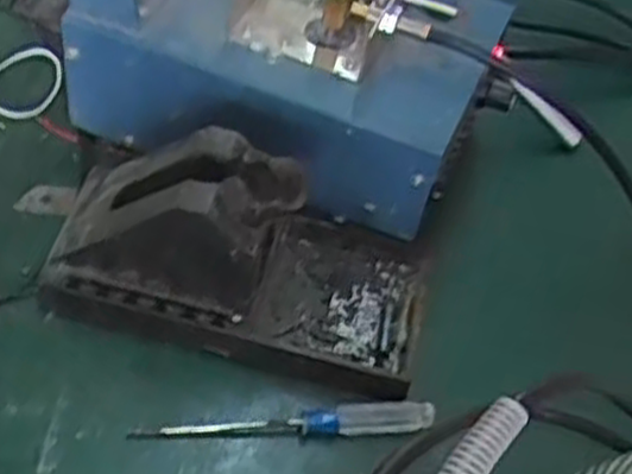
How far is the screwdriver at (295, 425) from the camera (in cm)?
37.0
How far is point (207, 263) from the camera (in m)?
0.355
